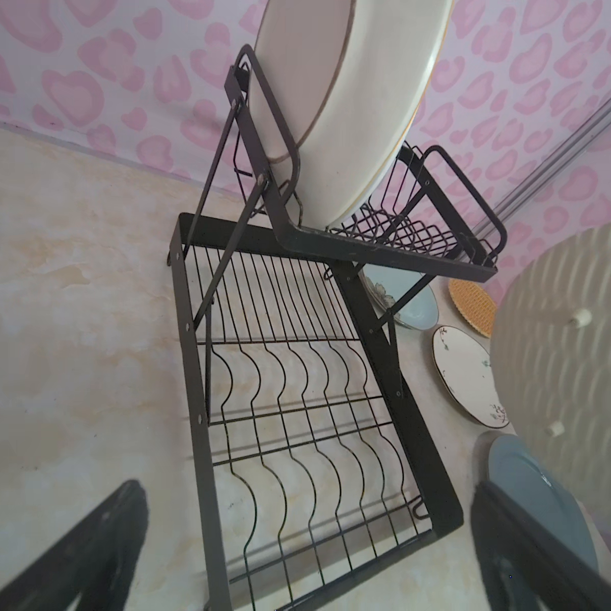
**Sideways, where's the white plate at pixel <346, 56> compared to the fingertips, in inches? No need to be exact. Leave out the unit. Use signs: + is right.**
1

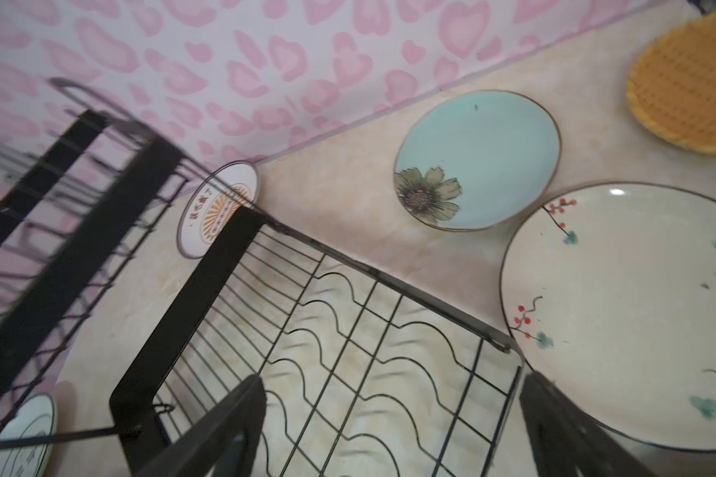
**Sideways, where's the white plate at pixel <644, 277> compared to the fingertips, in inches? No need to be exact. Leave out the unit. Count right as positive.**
9

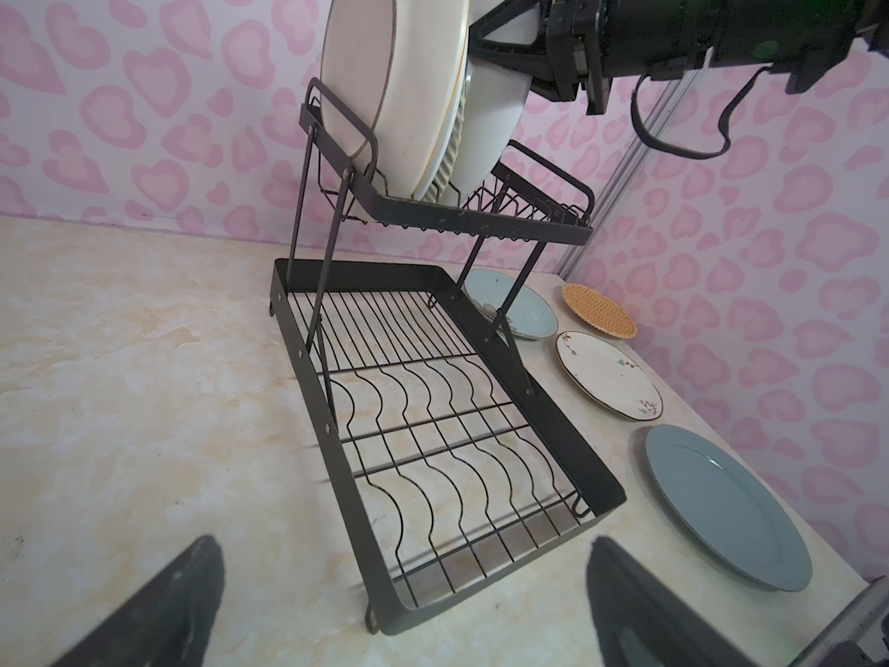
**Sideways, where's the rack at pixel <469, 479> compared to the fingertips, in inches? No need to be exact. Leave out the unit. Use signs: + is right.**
3

